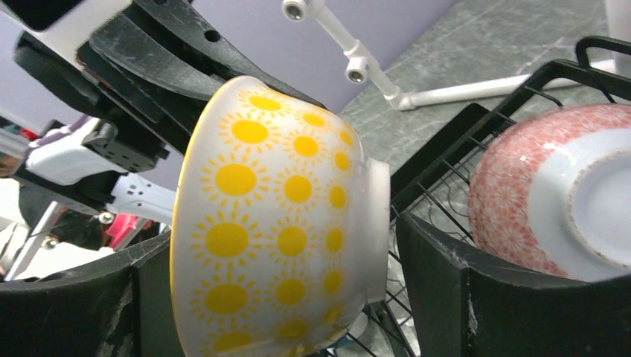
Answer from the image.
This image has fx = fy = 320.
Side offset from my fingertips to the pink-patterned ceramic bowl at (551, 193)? Right 11 centimeters
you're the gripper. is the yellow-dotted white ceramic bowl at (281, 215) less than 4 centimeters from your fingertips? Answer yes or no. No
